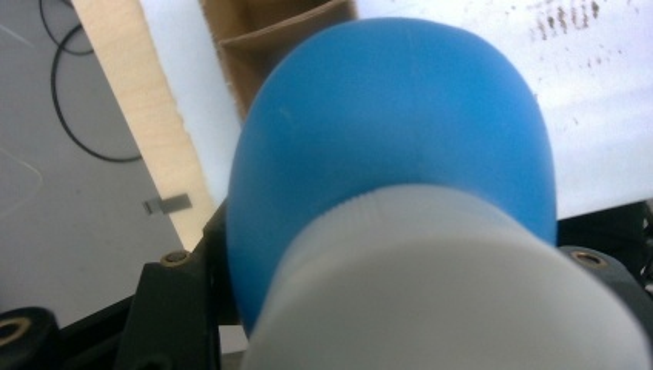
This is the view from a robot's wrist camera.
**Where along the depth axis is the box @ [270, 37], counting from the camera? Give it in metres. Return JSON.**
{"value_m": 0.250}

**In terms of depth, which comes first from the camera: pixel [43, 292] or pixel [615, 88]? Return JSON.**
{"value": "pixel [615, 88]"}

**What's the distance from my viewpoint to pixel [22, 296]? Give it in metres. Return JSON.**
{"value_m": 1.339}

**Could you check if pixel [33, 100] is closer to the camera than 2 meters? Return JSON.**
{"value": true}

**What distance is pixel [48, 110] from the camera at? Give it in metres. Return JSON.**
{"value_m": 1.111}

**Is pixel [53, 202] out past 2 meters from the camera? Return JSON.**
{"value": false}

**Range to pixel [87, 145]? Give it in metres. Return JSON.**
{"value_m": 1.140}

